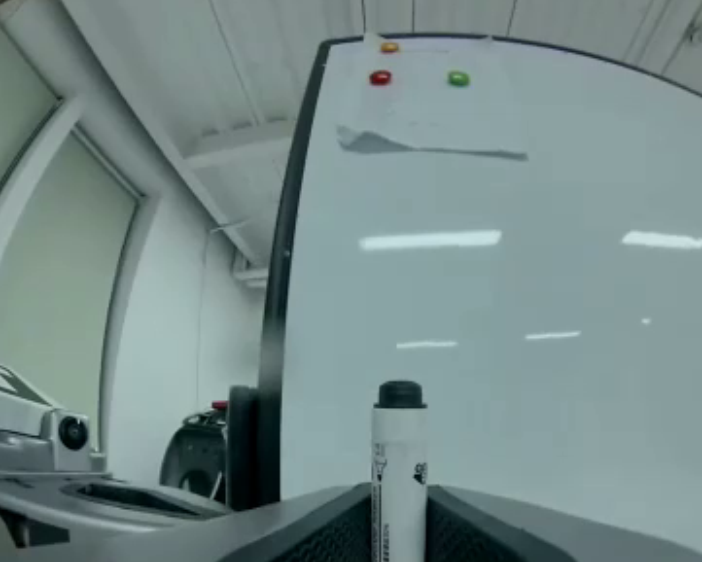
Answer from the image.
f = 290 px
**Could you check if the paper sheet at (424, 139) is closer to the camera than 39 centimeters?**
Yes.

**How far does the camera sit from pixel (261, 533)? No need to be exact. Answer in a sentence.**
The photo places pixel (261, 533) at a depth of 6 centimeters.

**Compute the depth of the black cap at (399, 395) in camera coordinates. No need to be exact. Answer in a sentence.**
The estimated depth of the black cap at (399, 395) from the camera is 9 centimeters.

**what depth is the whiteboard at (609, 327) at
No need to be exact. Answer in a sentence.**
The whiteboard at (609, 327) lies at roughly 18 centimeters from the camera.

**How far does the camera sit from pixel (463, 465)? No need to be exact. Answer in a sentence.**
From the viewpoint of this photo, pixel (463, 465) is 16 centimeters away.

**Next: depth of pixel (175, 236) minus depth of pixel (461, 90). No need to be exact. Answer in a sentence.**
The distance from the camera to pixel (175, 236) minus the distance to pixel (461, 90) comes out to 144 centimeters.

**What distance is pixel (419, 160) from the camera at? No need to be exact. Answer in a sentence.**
Seen from the camera, pixel (419, 160) lies at a depth of 28 centimeters.

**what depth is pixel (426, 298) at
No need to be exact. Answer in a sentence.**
The range from the camera to pixel (426, 298) is 22 centimeters.

